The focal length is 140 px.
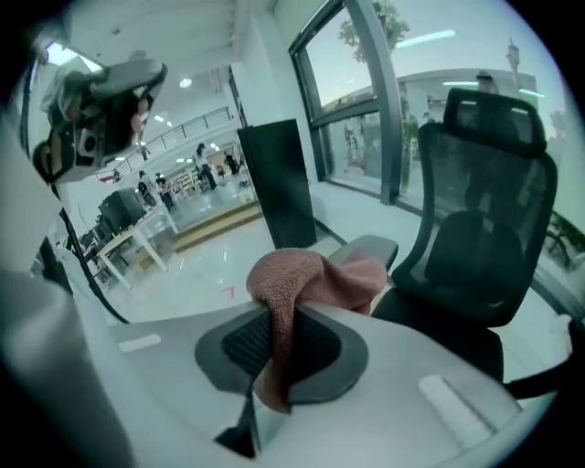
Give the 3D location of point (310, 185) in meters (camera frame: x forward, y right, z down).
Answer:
(1.636, 0.253, -0.557)

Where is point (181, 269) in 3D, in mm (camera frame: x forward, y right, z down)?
(1544, -1455, 522)

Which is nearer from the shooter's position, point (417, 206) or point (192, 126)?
point (417, 206)

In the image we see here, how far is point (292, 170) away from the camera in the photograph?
0.946 m

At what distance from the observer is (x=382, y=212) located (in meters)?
0.844

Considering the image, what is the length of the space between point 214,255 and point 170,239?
1855 millimetres

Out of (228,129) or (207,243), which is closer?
(207,243)

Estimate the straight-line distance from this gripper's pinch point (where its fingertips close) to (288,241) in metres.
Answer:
1.114

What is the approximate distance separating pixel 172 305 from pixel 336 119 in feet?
7.823

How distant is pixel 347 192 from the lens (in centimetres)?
123.0

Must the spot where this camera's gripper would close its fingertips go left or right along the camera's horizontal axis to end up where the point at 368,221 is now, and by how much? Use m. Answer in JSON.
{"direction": "right", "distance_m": 0.518}

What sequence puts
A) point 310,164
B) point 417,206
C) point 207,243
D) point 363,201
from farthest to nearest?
point 207,243 > point 310,164 > point 363,201 > point 417,206

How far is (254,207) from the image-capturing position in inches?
94.20

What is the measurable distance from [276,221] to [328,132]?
115.4 cm

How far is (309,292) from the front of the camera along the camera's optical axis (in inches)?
4.13

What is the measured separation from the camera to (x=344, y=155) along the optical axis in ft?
4.075

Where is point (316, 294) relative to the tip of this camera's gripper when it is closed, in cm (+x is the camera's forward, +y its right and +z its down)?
(0.1, 2.9, 0.0)

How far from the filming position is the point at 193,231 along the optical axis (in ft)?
7.134

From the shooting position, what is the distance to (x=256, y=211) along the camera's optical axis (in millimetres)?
2218

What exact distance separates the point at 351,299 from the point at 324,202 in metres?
1.179

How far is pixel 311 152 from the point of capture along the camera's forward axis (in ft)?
4.795

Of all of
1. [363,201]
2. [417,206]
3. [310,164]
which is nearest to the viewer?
[417,206]

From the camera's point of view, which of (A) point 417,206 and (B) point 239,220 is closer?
(A) point 417,206

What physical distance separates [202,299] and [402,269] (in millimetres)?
1490

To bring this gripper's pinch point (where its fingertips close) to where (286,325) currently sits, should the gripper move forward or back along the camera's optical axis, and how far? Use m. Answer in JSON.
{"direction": "back", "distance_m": 0.020}

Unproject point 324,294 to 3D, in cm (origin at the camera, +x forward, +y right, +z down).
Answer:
(11.0, 2.9, 5.5)

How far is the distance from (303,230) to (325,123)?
1.084 metres
